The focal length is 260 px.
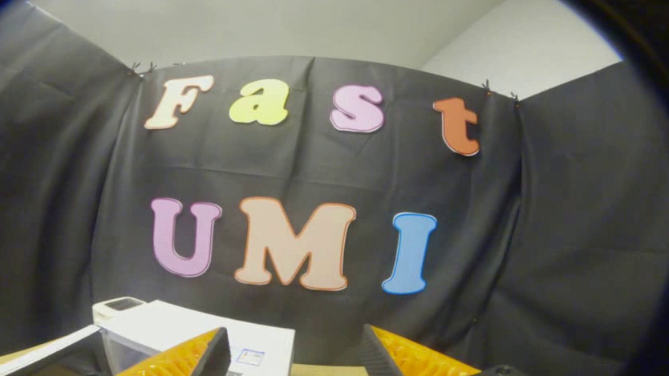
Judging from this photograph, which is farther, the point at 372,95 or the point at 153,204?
the point at 372,95

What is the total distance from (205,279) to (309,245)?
38.5 centimetres

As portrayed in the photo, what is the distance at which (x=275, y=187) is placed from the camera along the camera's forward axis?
832 millimetres

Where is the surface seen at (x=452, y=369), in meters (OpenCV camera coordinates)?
(0.059, 0.088, 0.079)

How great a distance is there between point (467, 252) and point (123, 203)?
1324 millimetres

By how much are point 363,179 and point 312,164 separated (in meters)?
0.18

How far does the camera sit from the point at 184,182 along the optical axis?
2.615ft

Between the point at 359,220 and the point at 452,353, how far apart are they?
0.78m

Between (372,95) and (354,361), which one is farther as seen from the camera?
(372,95)

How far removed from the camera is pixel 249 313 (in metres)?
0.73

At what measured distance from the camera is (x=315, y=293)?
77.1 cm

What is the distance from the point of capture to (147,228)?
74.0cm

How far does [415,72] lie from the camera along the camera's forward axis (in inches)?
39.46

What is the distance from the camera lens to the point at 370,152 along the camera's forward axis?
898 mm

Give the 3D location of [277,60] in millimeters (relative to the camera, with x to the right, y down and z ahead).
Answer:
(-212, -627, 952)

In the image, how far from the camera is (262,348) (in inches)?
17.68

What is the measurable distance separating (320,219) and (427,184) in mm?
410

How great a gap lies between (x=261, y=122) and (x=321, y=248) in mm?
544

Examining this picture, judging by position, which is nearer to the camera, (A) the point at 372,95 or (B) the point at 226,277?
(B) the point at 226,277

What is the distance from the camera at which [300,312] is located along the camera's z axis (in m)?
0.75

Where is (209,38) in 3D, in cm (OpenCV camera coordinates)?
(-104.5, -164.4, 178.6)
